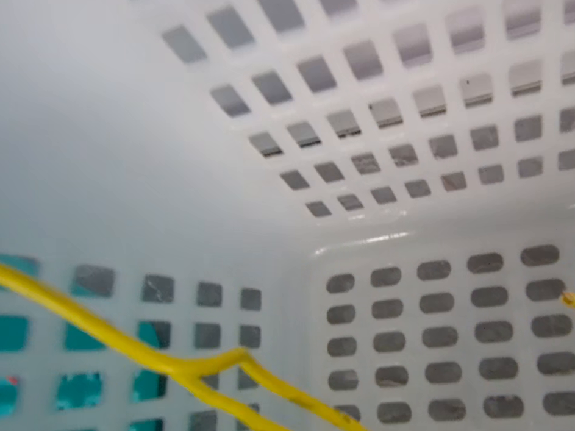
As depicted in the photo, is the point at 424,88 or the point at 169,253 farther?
the point at 169,253

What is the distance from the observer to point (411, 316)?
0.115 meters

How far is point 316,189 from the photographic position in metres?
0.109

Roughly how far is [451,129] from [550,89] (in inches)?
0.84

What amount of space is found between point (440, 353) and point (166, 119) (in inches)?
3.38

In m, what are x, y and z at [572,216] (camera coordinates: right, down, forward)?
(0.076, 0.000, 0.095)

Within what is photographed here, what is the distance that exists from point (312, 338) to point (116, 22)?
0.293 feet

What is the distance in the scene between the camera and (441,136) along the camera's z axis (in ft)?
0.281

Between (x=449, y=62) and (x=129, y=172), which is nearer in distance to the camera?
(x=449, y=62)

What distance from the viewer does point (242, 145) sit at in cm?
9.9

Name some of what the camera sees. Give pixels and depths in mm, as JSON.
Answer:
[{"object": "white basket", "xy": [3, 108], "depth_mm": 87}]

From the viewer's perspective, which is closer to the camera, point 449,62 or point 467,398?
point 449,62

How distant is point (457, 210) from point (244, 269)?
61 mm

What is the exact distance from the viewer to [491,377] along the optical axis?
98 mm

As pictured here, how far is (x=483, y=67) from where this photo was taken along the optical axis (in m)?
0.072

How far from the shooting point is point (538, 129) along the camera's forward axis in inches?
3.17

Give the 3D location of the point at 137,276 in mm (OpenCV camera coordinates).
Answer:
(-31, 13, 103)

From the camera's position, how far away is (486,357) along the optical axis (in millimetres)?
100
